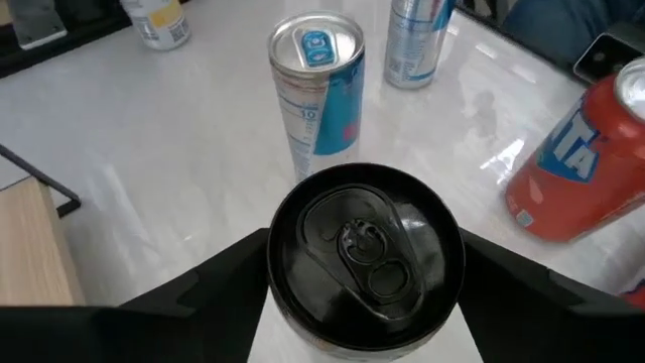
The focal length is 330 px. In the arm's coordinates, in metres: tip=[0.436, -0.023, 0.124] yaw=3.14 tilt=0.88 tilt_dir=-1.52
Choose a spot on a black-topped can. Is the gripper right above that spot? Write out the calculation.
Black-topped can: pixel (363, 252)
Going straight down, the gripper lands at: (355, 241)
Gap right in the picture ~ 0.002 m
Gap up in the picture ~ -0.009 m
Picture right, in the arm's axes = (cos(yaw), sin(yaw)) = (cos(3.14), sin(3.14)) = (-1.000, 0.002)
Picture up, in the arm's axes = (-sin(yaw), cos(yaw)) = (-0.002, -1.000)
Move = gap right * picture right + gap up * picture up = 0.002 * (-1.000, 0.002) + (-0.009) * (-0.002, -1.000) = (-0.002, 0.009) m
Goal = tip + move = (0.436, -0.023) + (-0.002, 0.009) = (0.434, -0.014) m
Distance to move = sqrt((-0.002)**2 + 0.009**2) = 0.009 m
Lined up (within 0.02 m)? 0.009 < 0.02, so yes
